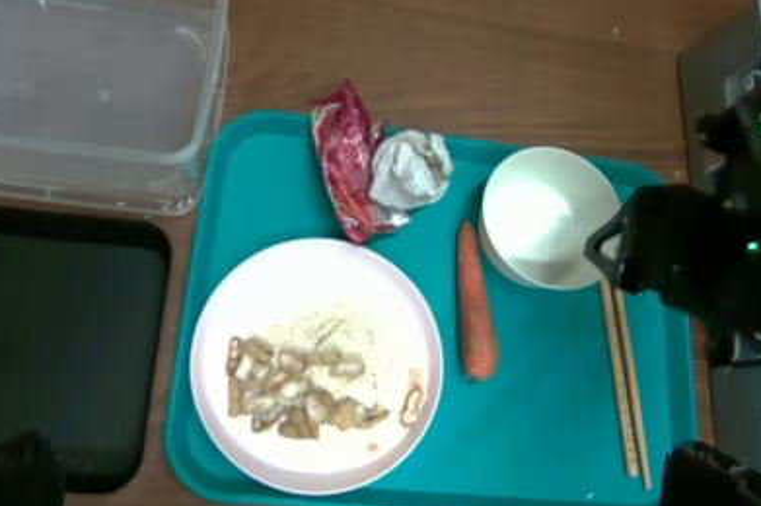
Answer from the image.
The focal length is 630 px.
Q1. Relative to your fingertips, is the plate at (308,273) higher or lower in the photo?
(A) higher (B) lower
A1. (A) higher

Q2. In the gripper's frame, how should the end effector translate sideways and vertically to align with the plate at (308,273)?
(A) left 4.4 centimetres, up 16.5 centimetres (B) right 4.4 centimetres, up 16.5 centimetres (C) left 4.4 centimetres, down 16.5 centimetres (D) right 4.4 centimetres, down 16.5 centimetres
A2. (C) left 4.4 centimetres, down 16.5 centimetres

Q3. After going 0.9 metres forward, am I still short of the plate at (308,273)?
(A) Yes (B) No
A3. (B) No

